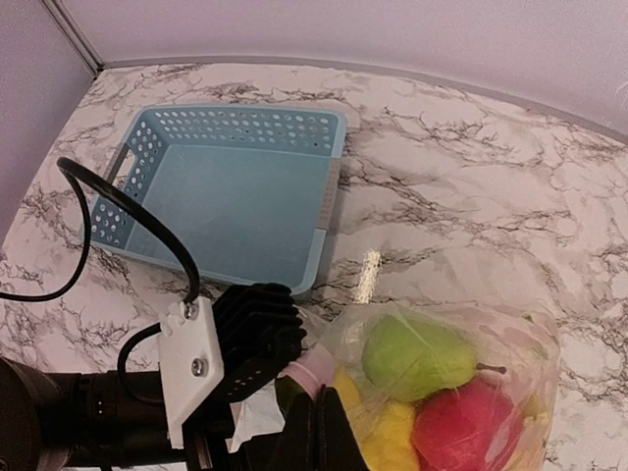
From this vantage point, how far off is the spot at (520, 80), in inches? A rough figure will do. 17
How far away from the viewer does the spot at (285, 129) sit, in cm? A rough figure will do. 41
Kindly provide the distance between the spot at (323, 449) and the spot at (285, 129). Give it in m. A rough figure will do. 0.39
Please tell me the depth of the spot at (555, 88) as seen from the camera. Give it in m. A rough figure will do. 0.41
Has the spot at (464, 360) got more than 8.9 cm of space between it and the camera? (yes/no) Yes.
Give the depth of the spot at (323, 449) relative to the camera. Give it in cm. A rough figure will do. 6
